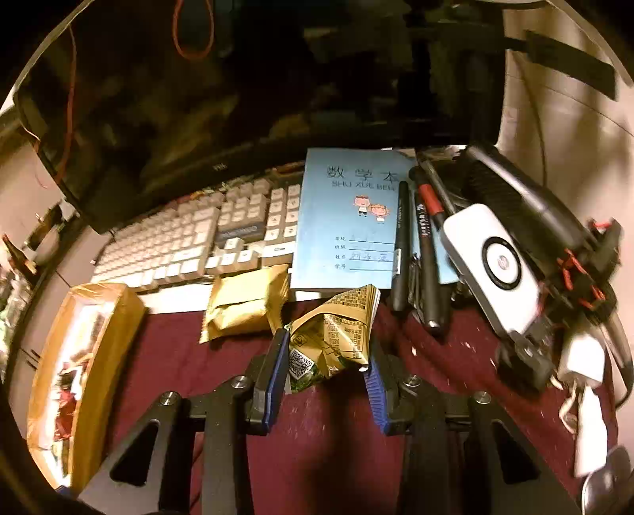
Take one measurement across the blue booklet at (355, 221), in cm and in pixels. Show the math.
Real span ~ 8.3 cm
Endpoints: (299, 214), (395, 226)
Apparent span = sqrt((395 - 299)**2 + (226 - 214)**2) = 97 px
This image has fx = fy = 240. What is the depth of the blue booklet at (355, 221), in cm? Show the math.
Depth = focal length * real span / apparent span = 240 * 8.3 / 97 = 20.5 cm
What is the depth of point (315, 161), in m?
0.241
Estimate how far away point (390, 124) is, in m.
0.227
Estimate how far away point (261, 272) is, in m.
0.187
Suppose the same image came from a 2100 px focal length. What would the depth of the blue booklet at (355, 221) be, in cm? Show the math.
Depth = focal length * real span / apparent span = 2100 * 8.3 / 97 = 179.7 cm
